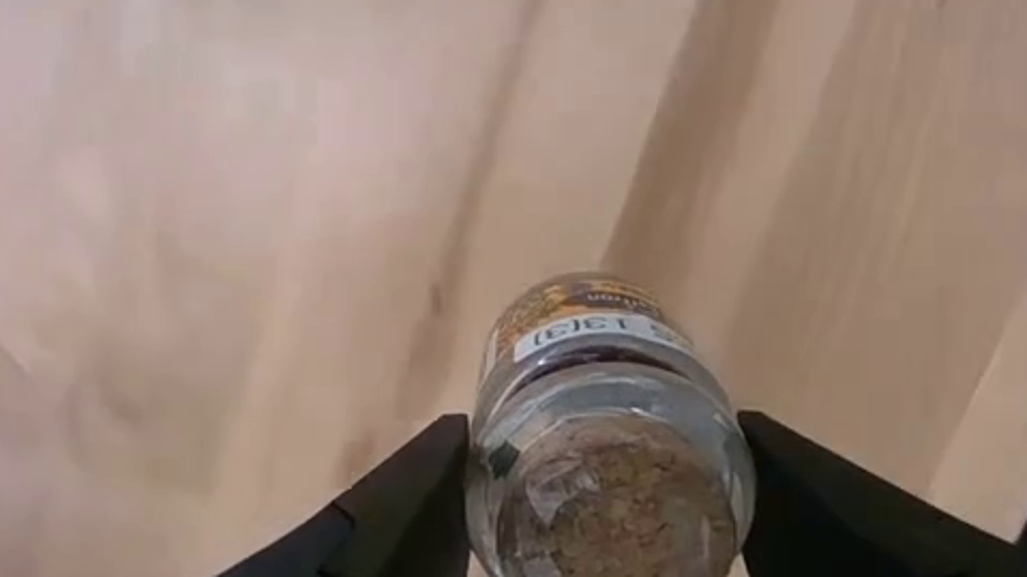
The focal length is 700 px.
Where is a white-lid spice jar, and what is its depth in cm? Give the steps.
Position in the image: (612, 487)
Opposite edges: (473, 441), (750, 464)
Size in pixels = √((750 − 473)² + (464 − 441)²) = 278 px
Real size ≈ 3.7 cm
Distance from the camera = focal length × real size ÷ size in pixels = 700 × 3.7 ÷ 278 = 9.3 cm
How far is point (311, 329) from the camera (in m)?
0.210
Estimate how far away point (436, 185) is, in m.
0.204
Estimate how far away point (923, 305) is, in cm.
22.9
